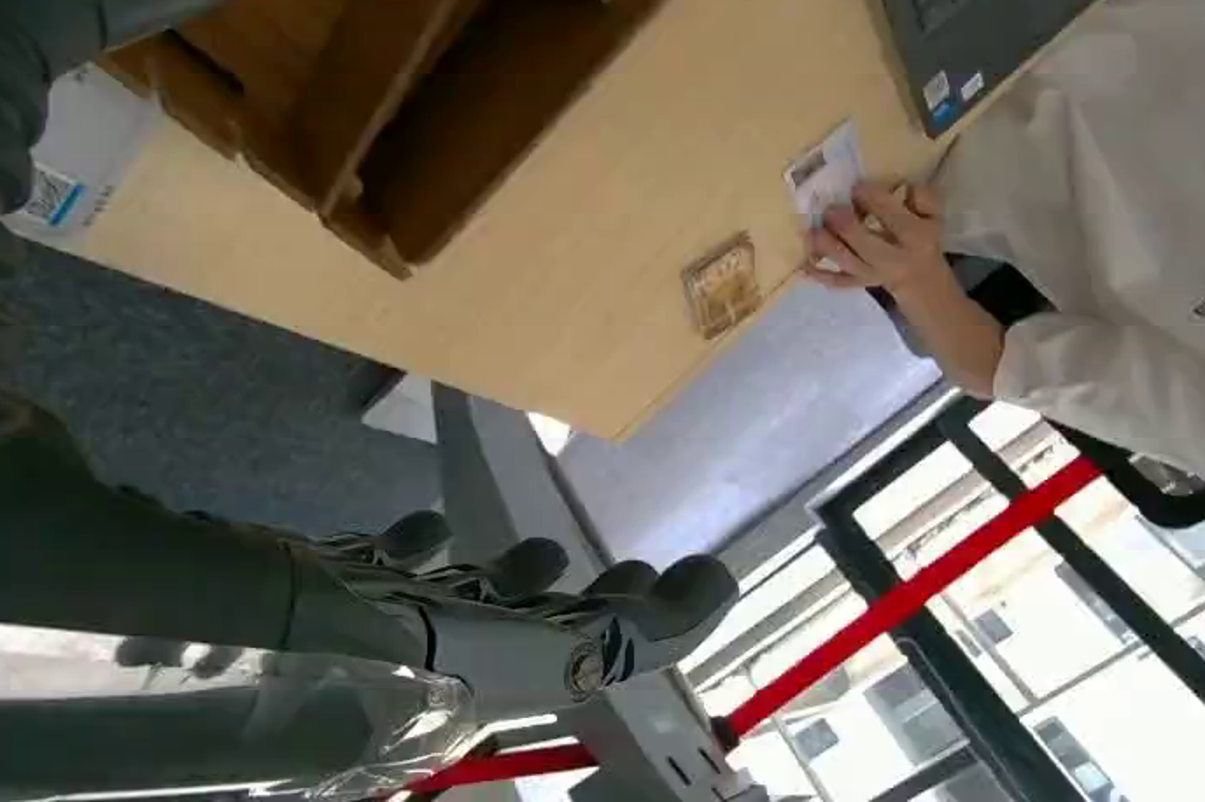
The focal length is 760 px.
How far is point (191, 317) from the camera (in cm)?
126.9
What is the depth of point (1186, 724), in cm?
256.1
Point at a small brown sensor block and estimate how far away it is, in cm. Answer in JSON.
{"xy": [722, 286], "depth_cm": 55.2}
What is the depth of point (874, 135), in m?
0.52
